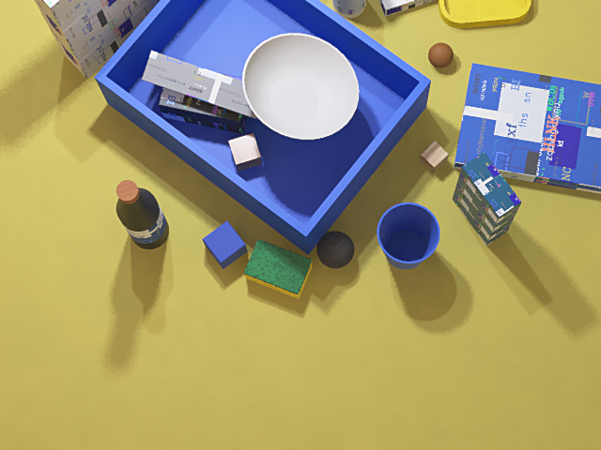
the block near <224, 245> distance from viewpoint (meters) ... 2.06
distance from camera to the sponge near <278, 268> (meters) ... 2.05
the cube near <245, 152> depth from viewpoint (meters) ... 2.09
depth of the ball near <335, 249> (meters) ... 2.04
